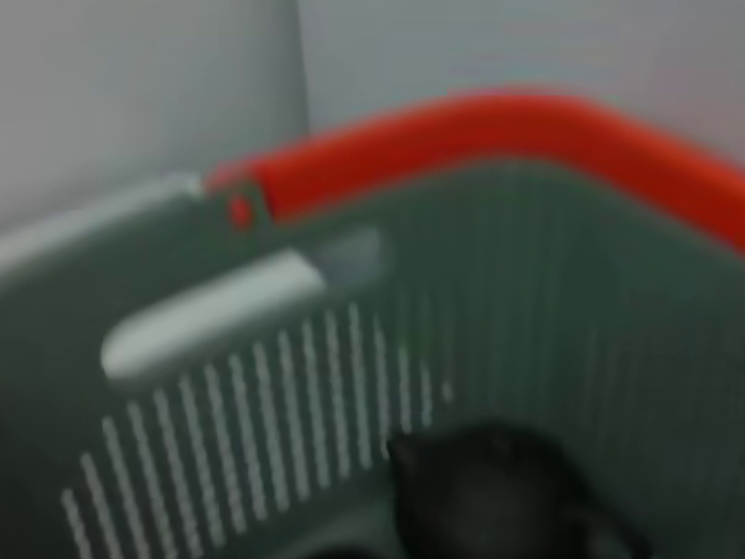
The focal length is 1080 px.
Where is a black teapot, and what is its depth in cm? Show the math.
Position in the image: (499, 516)
Edge pixels: (397, 521), (595, 501)
Span in pixels = √((595 - 397)² + (521 - 501)²) = 199 px
Physical span ≈ 8.4 cm
Depth = focal length × physical span / span in pixels = 1080 × 8.4 / 199 = 45.6 cm
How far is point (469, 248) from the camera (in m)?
0.418
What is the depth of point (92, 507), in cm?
38.6
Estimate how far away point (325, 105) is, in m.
0.718
